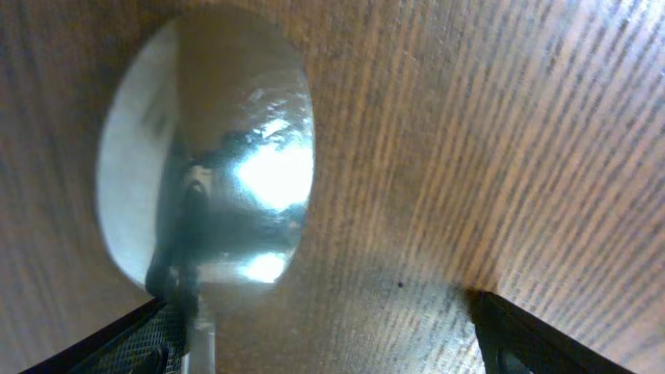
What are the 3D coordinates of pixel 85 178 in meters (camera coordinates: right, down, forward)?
(-0.059, -0.002, 0.081)

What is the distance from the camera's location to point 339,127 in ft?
0.240

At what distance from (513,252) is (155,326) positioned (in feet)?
0.296

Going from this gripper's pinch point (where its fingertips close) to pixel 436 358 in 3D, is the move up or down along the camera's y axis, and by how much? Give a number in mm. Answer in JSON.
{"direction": "down", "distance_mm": 20}

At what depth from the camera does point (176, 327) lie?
0.287 ft

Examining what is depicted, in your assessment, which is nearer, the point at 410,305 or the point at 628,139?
the point at 628,139

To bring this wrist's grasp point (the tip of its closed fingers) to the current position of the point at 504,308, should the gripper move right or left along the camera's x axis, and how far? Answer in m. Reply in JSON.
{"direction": "right", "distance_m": 0.043}

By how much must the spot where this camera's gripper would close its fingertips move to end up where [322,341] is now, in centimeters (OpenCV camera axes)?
(-0.2, 1.3, 0.9)

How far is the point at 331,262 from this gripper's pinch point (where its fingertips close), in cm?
1.5

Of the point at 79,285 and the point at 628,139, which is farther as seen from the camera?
the point at 79,285

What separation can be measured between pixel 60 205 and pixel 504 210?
4.36 inches

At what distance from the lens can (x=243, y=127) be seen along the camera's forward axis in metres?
0.069

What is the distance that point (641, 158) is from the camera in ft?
0.244

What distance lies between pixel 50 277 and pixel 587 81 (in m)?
0.144

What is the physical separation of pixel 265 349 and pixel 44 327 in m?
0.070

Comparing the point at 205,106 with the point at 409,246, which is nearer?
the point at 205,106

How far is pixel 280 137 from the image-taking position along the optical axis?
0.071 m

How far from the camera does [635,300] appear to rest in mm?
93

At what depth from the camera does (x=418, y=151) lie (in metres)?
0.075

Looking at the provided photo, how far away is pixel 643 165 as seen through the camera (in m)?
0.075

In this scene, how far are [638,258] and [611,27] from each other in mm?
60

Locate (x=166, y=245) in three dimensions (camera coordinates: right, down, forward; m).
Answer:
(-0.036, 0.013, 0.074)

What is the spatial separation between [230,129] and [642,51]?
82 mm

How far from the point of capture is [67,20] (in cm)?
6.6

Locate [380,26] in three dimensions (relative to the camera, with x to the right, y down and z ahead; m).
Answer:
(0.010, -0.030, 0.064)
